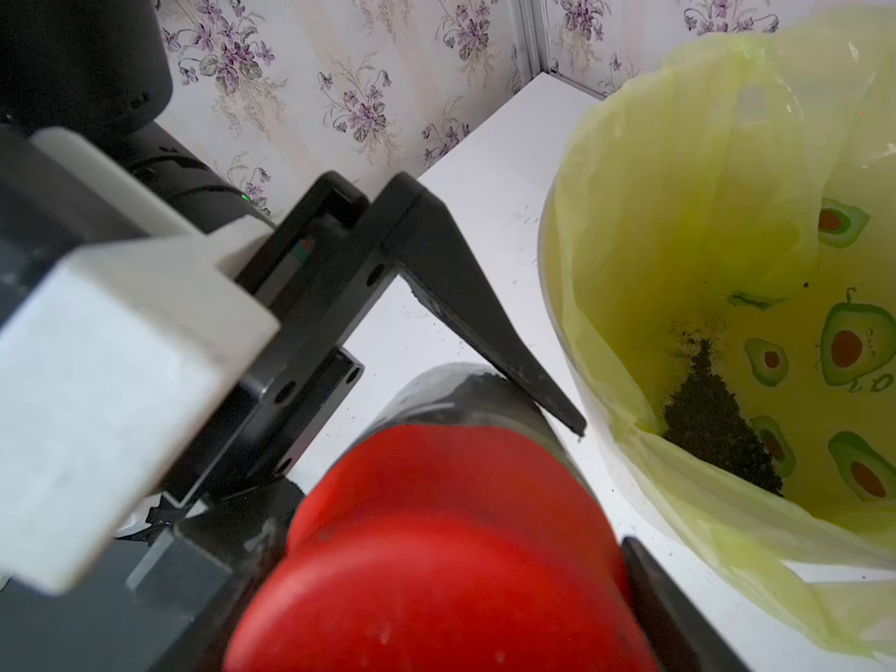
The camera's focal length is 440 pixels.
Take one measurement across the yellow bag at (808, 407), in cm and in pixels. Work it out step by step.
Real size ≈ 28.6 cm
Endpoints: (808, 23), (808, 634)
Size in pixels = 634 − 23 = 611 px
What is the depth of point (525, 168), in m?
0.689
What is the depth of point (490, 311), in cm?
12.8
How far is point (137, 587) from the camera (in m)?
0.111
